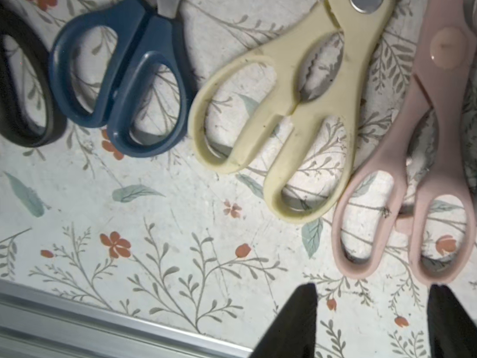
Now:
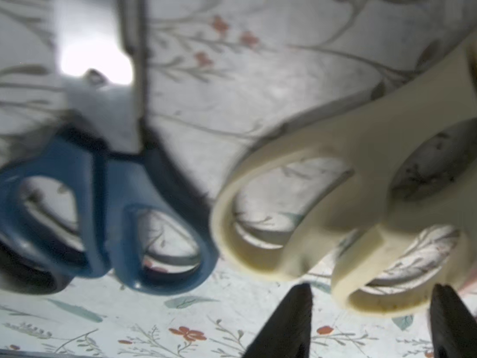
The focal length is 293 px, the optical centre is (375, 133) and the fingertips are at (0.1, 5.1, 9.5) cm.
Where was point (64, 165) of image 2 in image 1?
[125, 15]
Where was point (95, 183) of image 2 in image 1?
[136, 34]
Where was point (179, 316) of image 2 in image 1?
[118, 215]
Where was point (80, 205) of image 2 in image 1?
[118, 49]
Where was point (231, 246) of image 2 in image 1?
[197, 128]
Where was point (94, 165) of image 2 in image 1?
[143, 19]
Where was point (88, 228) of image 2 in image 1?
[113, 72]
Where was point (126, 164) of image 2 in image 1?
[163, 20]
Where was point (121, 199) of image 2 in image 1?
[147, 49]
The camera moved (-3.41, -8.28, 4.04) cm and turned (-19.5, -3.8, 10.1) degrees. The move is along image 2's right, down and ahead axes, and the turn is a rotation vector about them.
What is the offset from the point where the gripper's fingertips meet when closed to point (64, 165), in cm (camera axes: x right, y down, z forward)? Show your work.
Same point in image 1: (125, 15)
Lens distortion: small
Corrected for the turn = (125, 15) rotated by (19.5, 3.8, -10.1) degrees = (86, -56)
Parallax in y = -56 - 165 = -221 px
Pixels from centre = -56 - 133 = -189 px
Depth = (focal length · move down - pixels from centre · move ahead) / parallax = (293 · (-8.28) - (-189) · 4.04) / (-221) = (-2426.04 - (-763.56)) / (-221) = -1662.48 / (-221) = 7.5 cm
Right of the camera = (x - centre x) · depth / focal length = (64 - 375) · 7.5 / 293 = -8.0 cm
Down from the camera = (y - centre y) · depth / focal length = (165 - 133) · 7.5 / 293 = 0.8 cm
From the fingertips = (right, down, depth) - fingertips = (-8.0, 0.8, 7.5) - (0.1, 5.1, 9.5) = (-8.1, -4.3, -2.0) cm
Would the fingertips close on that exact spot? no
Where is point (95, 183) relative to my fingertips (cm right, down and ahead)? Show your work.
Same point in image 1: (136, 34)
Lens distortion: small
Corrected for the turn = (136, 34) rotated by (19.5, 3.8, -10.1) degrees = (108, -35)
Parallax in y = -35 - 183 = -218 px
Pixels from centre = -35 - 133 = -168 px
Depth = (focal length · move down - pixels from centre · move ahead) / parallax = (293 · (-8.28) - (-168) · 4.04) / (-218) = (-2426.04 - (-678.72)) / (-218) = -1747.32 / (-218) = 8.0 cm
Right of the camera = (x - centre x) · depth / focal length = (95 - 375) · 8.0 / 293 = -7.6 cm
Down from the camera = (y - centre y) · depth / focal length = (183 - 133) · 8.0 / 293 = 1.4 cm
From the fingertips = (right, down, depth) - fingertips = (-7.6, 1.4, 8.0) - (0.1, 5.1, 9.5) = (-7.7, -3.7, -1.5) cm
Would the fingertips close on that exact spot? no
